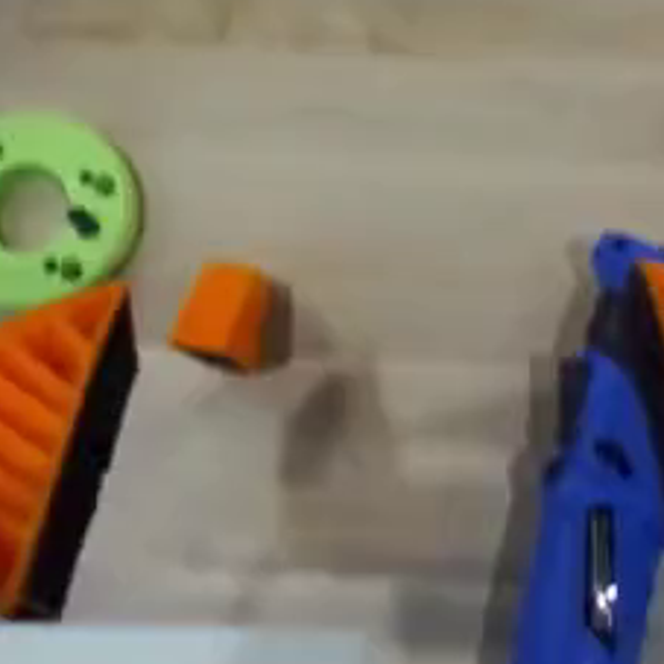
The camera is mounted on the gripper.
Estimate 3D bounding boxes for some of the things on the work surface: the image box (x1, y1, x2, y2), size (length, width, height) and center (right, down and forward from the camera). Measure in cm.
1. orange block: [170, 263, 275, 371]; [3.8, 2.5, 9.0]; [-3.8, -0.4, 41.1] cm

